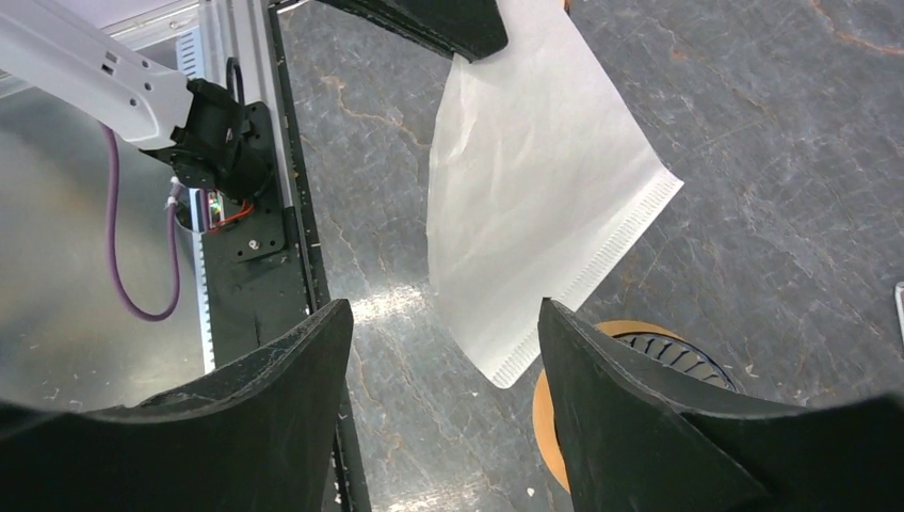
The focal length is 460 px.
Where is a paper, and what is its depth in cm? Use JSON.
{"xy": [553, 186], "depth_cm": 16.2}
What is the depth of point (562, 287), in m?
0.177
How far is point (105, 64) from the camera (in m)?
0.340
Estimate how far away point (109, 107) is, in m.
0.358
